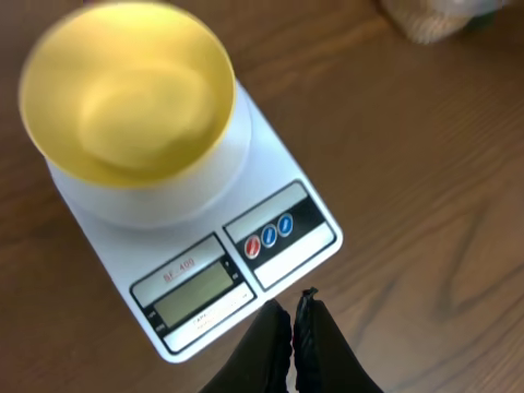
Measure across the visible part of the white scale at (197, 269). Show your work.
True size ≈ 15.1 cm
Edge pixels: (106, 270), (288, 151)
Size in the image = √((288 − 106)² + (270 − 151)²) = 217 px
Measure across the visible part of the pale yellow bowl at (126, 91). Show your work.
True size ≈ 11.7 cm
Edge pixels: (20, 94), (235, 94)
Size in the image = 235 − 20 = 215 px
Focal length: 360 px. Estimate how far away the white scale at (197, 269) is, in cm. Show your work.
Distance = focal length × true size ÷ size in the image = 360 × 15.1 ÷ 217 = 25.1 cm
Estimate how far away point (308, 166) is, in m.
0.296
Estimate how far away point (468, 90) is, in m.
0.337
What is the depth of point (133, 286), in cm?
23.5
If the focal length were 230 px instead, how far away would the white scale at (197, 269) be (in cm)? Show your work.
Distance = focal length × true size ÷ size in the image = 230 × 15.1 ÷ 217 = 16.0 cm
